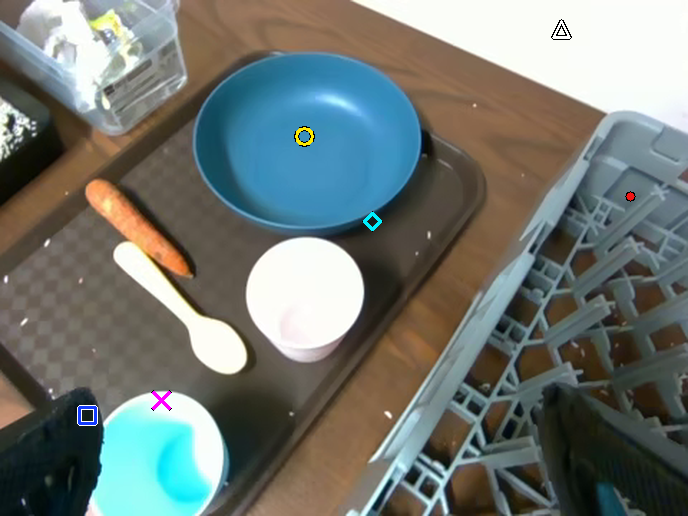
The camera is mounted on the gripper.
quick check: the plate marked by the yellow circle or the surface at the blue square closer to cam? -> The closer one is the surface at the blue square.
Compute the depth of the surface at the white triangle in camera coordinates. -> Around 18.3 inches.
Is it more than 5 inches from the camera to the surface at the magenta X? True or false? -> true
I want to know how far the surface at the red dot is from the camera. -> Around 16.5 inches.
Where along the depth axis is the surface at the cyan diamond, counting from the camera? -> It's about 16.9 inches away.
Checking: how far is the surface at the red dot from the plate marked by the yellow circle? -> It's about 11.8 inches.
